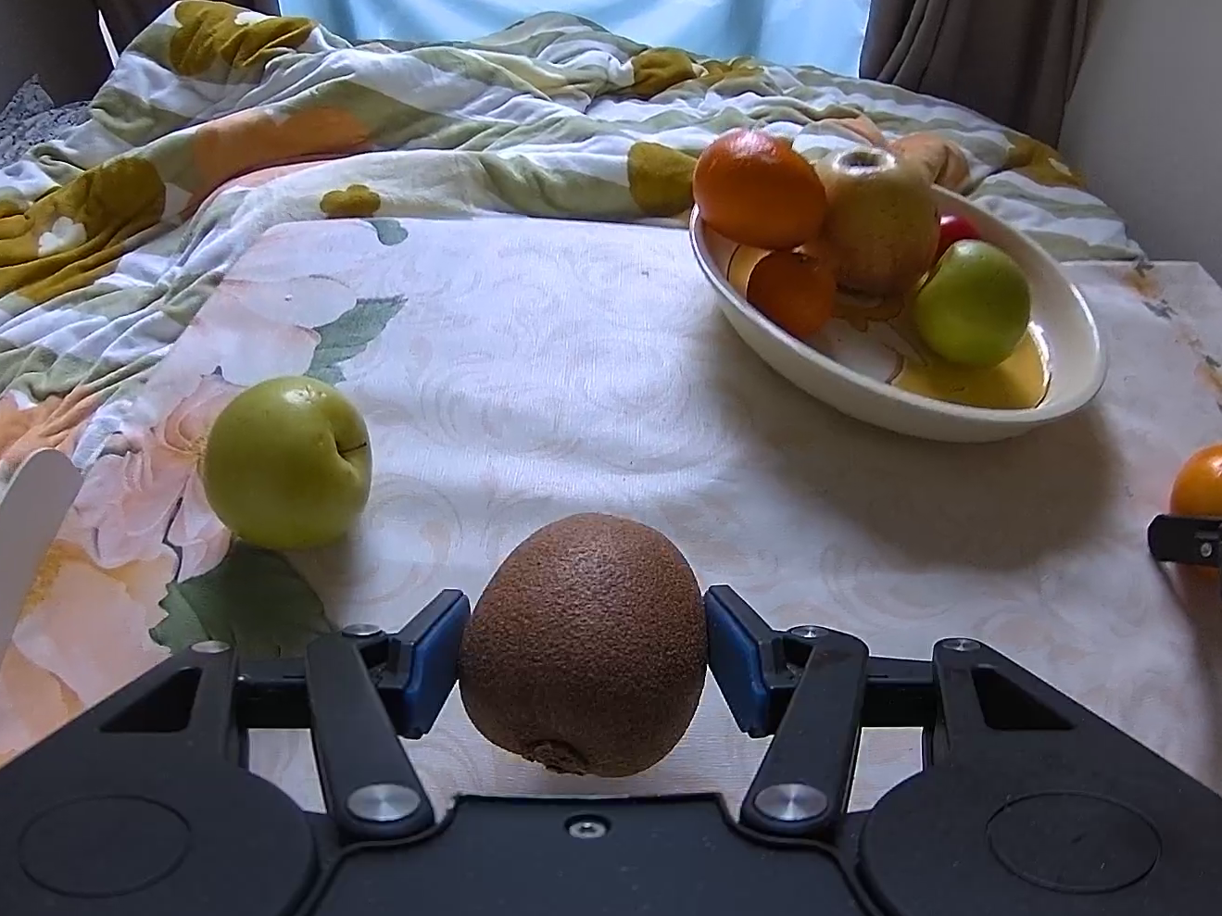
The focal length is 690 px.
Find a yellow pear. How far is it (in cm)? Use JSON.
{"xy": [882, 224], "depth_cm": 26.5}
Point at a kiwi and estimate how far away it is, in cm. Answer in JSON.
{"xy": [584, 642], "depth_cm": 12.0}
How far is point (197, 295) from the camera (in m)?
0.60
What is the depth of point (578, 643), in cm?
12.0
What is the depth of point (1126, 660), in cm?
17.8
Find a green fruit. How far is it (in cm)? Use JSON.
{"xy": [285, 466], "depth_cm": 18.2}
